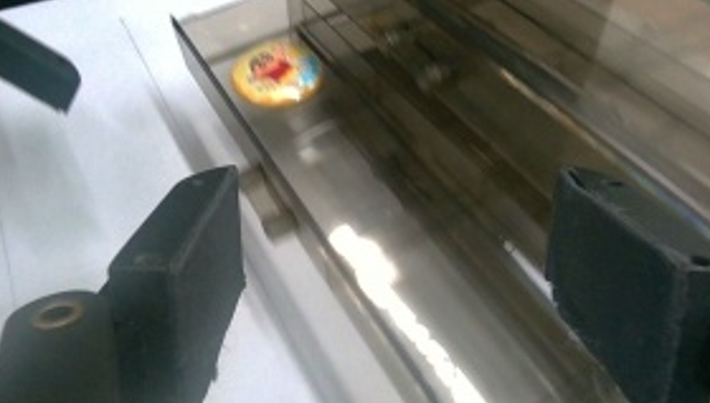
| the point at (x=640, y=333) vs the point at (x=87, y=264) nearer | point at (x=640, y=333) |
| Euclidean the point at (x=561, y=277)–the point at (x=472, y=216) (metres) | 0.120 |
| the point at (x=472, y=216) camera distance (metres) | 0.215 |
